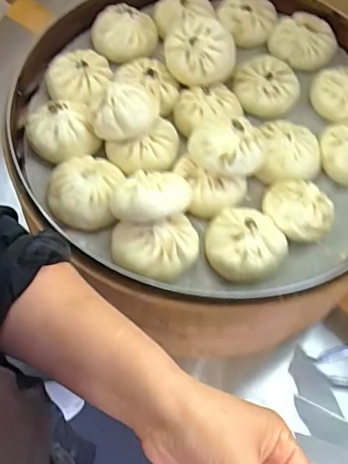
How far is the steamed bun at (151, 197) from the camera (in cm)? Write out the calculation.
Endpoints: (111, 197), (192, 197)
Actual size ≈ 8.6 cm
Apparent size = 192 − 111 = 81 px
Focal length ≈ 530 px
Depth = focal length × actual size / apparent size = 530 × 8.6 / 81 = 56.3 cm
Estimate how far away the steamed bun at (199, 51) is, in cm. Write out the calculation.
Endpoints: (163, 51), (236, 51)
Actual size ≈ 9.0 cm
Apparent size = 236 − 163 = 73 px
Depth = focal length × actual size / apparent size = 530 × 9.0 / 73 = 65.3 cm
